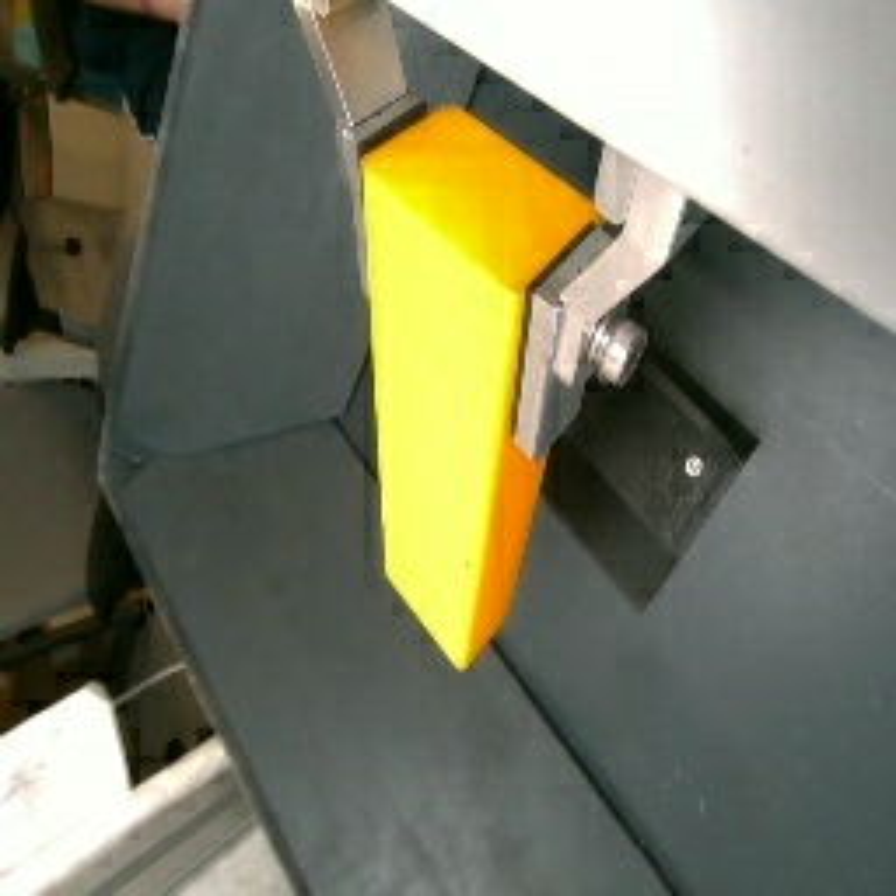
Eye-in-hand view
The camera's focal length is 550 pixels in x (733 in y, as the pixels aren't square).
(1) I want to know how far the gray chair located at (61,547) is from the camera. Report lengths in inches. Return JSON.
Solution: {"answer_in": 41.1}
